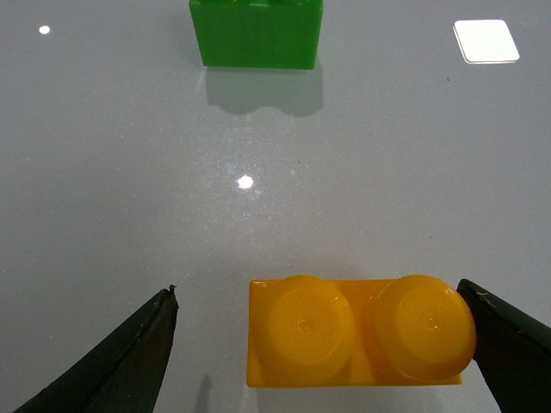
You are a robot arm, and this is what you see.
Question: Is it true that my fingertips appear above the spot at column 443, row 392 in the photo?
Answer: yes

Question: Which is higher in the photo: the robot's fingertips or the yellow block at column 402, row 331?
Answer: the robot's fingertips

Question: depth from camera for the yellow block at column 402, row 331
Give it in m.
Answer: about 0.084 m

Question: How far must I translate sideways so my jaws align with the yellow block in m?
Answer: 0.022 m right

